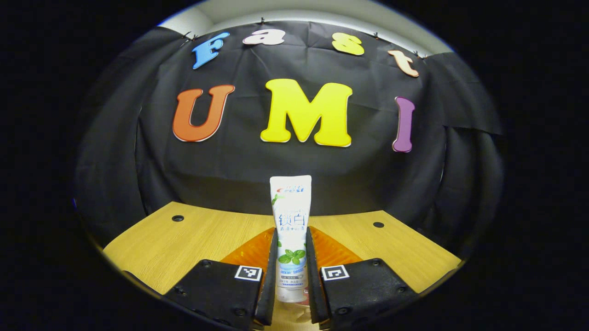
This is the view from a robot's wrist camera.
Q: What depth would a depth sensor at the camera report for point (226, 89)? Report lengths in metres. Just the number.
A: 0.430
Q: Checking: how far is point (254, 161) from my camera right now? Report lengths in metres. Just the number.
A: 0.492
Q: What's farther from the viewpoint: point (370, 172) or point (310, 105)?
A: point (370, 172)
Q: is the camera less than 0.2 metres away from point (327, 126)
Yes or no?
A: no
